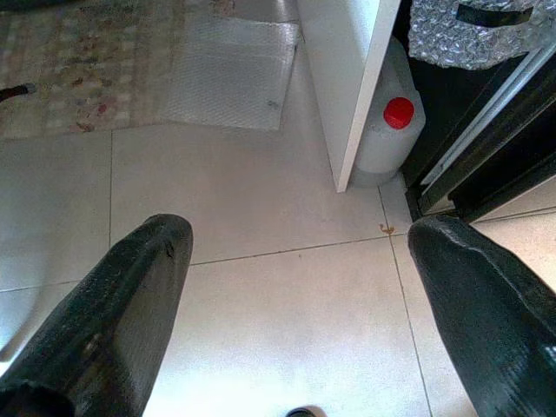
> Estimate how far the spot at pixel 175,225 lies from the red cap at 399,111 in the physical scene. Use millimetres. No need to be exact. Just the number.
480
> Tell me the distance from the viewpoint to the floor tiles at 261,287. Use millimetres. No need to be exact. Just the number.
677
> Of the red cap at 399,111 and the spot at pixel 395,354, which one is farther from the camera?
spot at pixel 395,354
